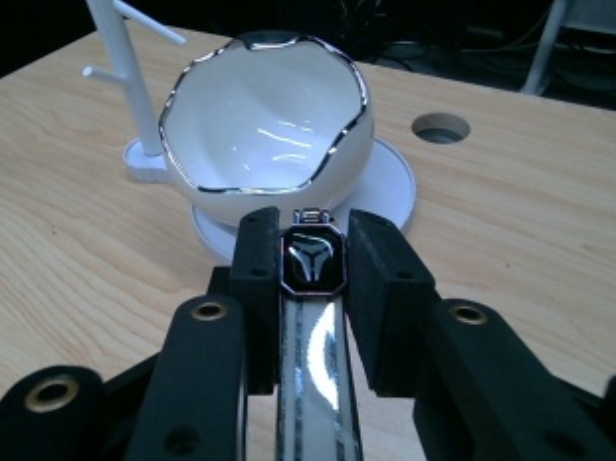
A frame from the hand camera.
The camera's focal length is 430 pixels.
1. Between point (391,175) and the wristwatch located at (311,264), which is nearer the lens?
The wristwatch located at (311,264).
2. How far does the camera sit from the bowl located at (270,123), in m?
Around 0.335 m.
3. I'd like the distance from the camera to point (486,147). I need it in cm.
Around 36.7 cm.
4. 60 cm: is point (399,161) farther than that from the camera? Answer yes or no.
No.
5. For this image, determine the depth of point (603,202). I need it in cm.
Around 31.4 cm.
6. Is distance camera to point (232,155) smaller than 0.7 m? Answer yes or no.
Yes.
